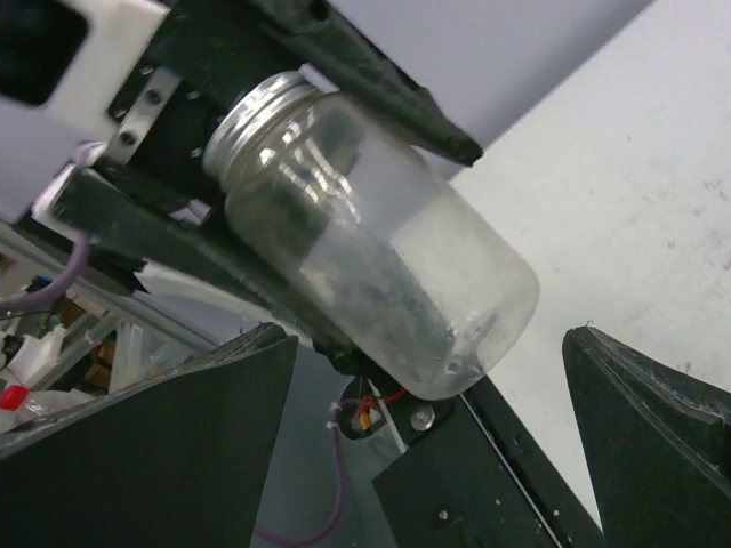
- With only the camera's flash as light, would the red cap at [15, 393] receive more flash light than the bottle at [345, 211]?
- no
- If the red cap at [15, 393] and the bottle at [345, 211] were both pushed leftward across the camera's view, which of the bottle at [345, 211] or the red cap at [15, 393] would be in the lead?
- the red cap
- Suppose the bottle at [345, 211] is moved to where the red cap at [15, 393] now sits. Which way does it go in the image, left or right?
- left
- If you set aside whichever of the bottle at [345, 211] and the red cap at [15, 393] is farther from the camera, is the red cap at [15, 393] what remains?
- no
